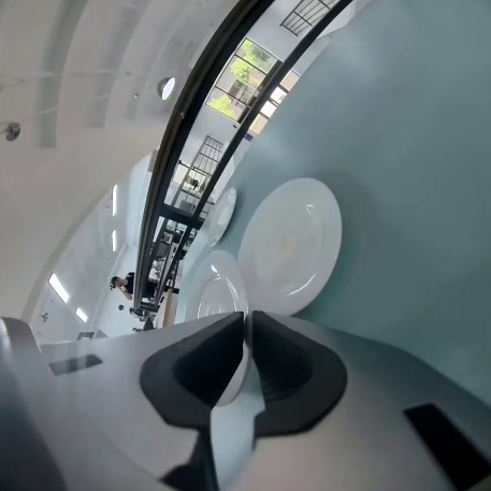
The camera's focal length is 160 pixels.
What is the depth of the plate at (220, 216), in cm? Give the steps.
Real size ≈ 15.4 cm
Edges: (207, 242), (234, 189)
Size in pixels = √((234 - 207)² + (242 - 189)²) = 59 px
Depth = focal length × real size / size in pixels = 160 × 15.4 / 59 = 41.8 cm
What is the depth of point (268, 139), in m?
0.341
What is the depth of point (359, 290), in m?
0.094
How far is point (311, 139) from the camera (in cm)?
19.8
